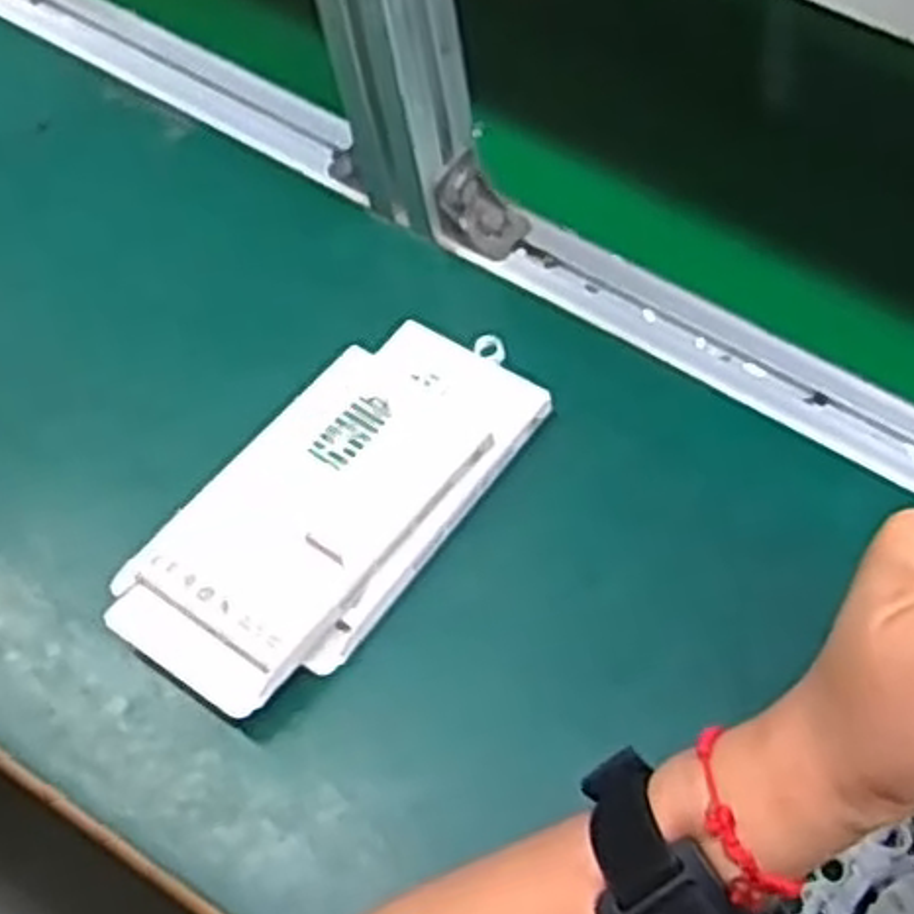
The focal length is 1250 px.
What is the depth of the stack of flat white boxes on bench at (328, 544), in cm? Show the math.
Opposite edges: (173, 677), (495, 358)
Actual size: about 18.9 cm
Size in the image = sqrt((495 - 173)^2 + (677 - 358)^2) = 453 px
Depth = focal length * actual size / size in the image = 1250 * 18.9 / 453 = 52.2 cm
